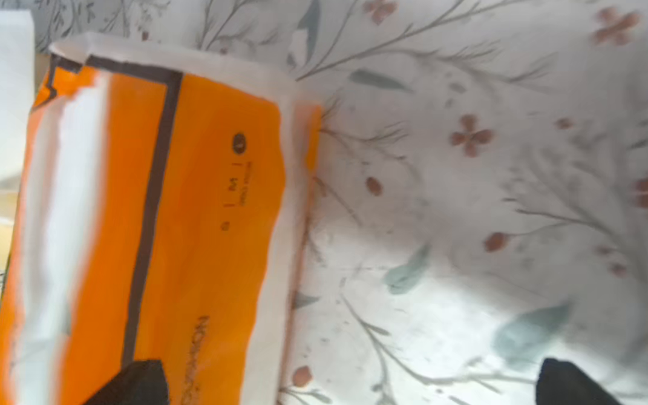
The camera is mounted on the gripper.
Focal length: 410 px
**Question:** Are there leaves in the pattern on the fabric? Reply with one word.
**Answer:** Yes

**Question:** Tell me the distance from the viewpoint to point 317,9.
**Answer:** Approximately 17.5 cm

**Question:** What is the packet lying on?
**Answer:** A cloth with a floral print

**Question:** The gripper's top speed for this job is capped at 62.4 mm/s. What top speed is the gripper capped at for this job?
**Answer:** 62.4 mm/s

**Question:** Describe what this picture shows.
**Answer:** A close, slightly blurry view shows an orange and white packet with dark stripes and lettering on pale fabric printed with leaves, stems and small reddish flowers.

